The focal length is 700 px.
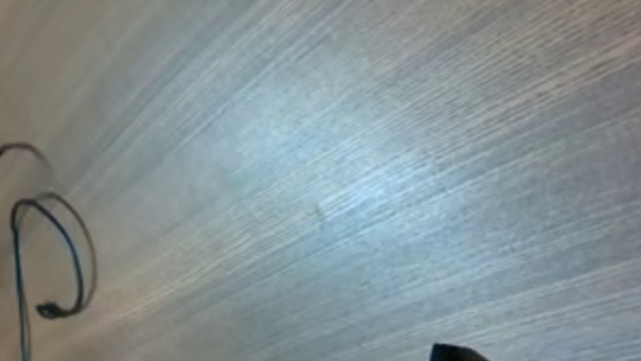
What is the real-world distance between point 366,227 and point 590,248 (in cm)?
12.8

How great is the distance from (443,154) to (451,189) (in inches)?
0.77

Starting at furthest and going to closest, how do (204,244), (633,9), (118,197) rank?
(118,197), (204,244), (633,9)

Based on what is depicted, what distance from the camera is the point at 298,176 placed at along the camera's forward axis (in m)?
0.47

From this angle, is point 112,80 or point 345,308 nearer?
point 345,308

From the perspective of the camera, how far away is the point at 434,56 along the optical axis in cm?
39.5

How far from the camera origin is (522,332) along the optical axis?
0.40 metres

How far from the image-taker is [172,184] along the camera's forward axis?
542 mm

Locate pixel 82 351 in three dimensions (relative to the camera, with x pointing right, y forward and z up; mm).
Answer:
(-231, 656, -165)

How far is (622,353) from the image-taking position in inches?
14.47

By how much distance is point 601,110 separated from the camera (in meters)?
0.35

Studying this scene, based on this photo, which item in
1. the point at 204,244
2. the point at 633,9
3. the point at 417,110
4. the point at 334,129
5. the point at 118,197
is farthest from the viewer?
the point at 118,197

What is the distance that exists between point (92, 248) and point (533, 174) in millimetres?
403

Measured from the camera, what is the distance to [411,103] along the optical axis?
1.339ft

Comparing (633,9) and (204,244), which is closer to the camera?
(633,9)

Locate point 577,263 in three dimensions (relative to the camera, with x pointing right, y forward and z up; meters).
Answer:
(0.126, 0.372, -0.041)

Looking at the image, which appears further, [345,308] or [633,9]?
[345,308]

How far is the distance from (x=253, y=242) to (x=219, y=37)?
5.86 inches

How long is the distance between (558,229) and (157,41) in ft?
1.04

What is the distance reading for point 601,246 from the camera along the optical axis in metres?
0.36

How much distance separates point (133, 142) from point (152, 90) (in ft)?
0.17

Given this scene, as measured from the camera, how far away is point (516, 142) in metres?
0.38

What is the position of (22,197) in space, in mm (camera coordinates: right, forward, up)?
(-306, 680, -19)
